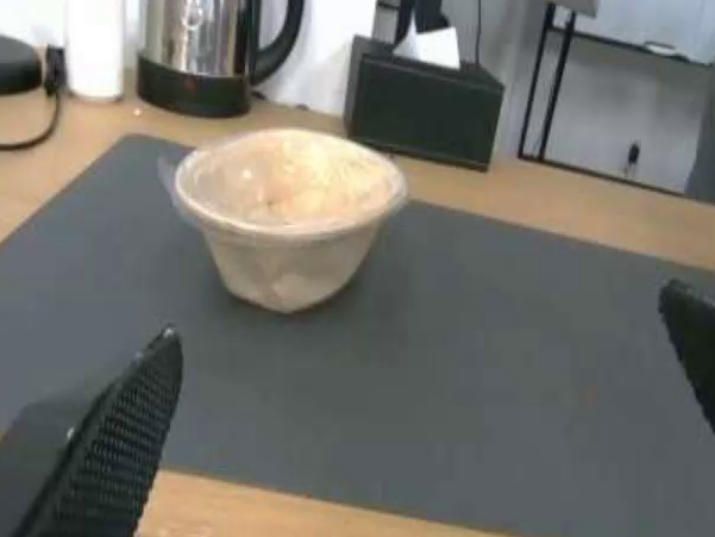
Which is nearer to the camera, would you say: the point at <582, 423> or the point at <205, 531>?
The point at <205, 531>.
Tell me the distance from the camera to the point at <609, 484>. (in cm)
Around 34.0 centimeters.
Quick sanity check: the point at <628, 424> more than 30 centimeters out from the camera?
Yes.
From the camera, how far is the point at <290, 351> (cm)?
Around 37.6 centimeters.
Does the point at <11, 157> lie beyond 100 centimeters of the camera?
No.
